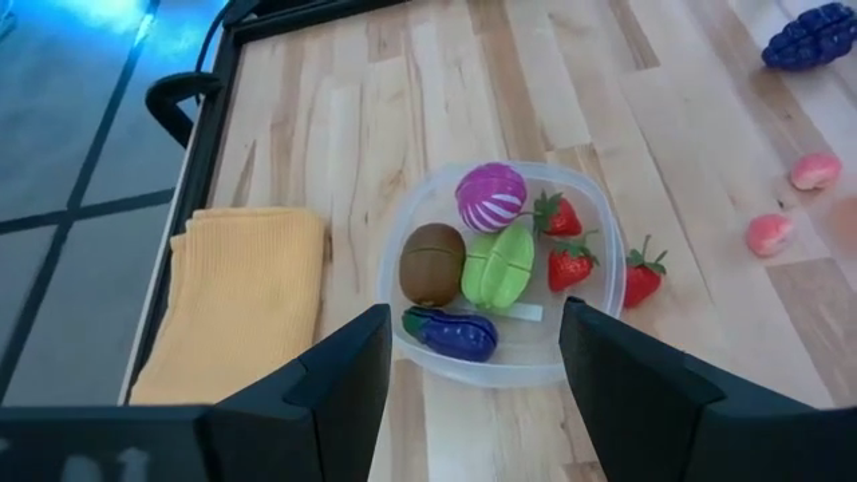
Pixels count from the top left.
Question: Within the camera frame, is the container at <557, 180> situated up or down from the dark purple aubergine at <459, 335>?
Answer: up

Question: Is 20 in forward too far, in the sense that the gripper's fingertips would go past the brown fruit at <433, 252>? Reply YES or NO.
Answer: YES.

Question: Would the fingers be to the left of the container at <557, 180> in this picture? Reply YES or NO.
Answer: YES.

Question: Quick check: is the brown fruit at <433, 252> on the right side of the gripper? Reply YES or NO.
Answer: NO.

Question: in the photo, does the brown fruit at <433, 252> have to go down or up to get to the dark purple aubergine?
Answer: down

